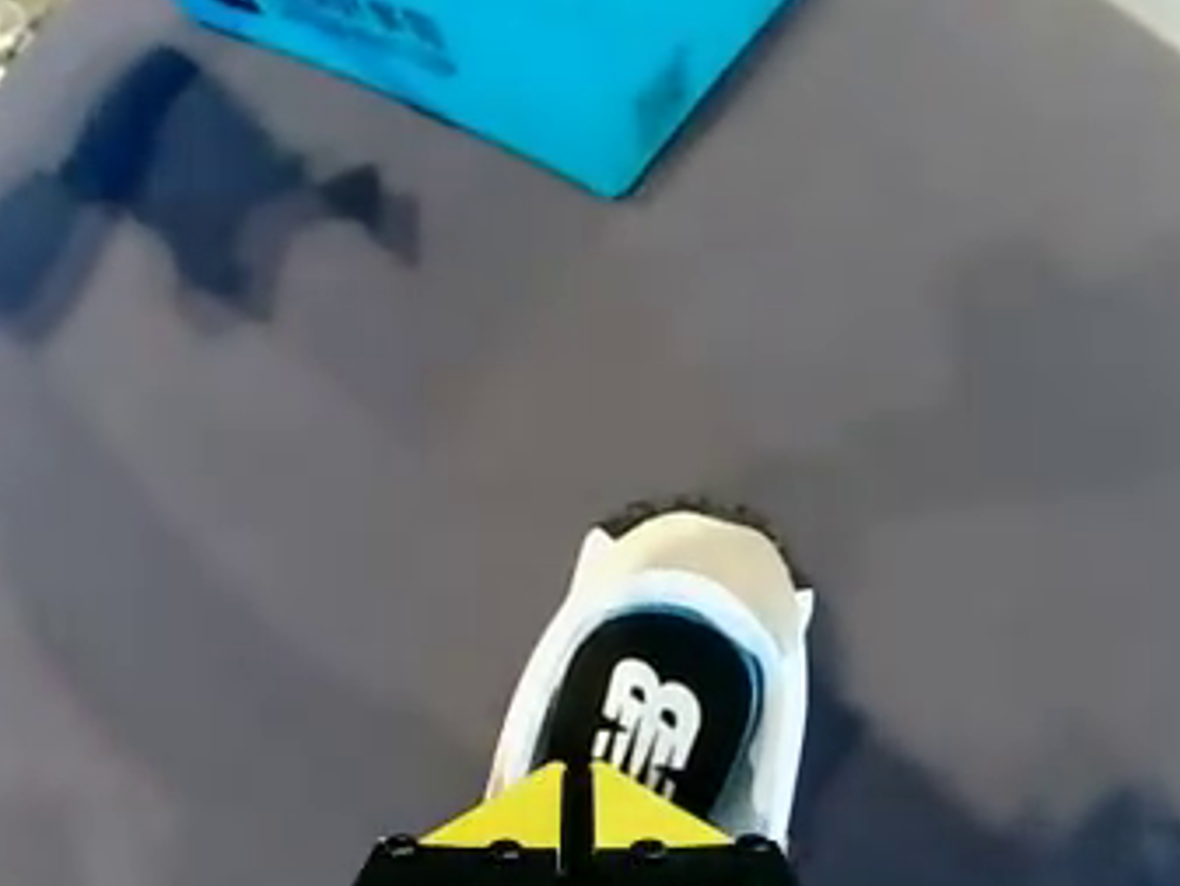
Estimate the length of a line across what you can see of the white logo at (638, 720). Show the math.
Actual span ≈ 3.0 cm
Opposite edges: (605, 704), (693, 748)
Span in the image = √((693 - 605)² + (748 - 704)²) = 98 px
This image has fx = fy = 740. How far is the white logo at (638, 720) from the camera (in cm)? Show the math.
Distance from the camera = focal length · actual span / span in the image = 740 · 3.0 / 98 = 22.7 cm
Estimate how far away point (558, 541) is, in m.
0.304
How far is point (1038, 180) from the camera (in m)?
0.295
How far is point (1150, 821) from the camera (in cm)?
24.8
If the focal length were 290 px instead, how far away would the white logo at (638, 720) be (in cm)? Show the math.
Distance from the camera = focal length · actual span / span in the image = 290 · 3.0 / 98 = 8.9 cm
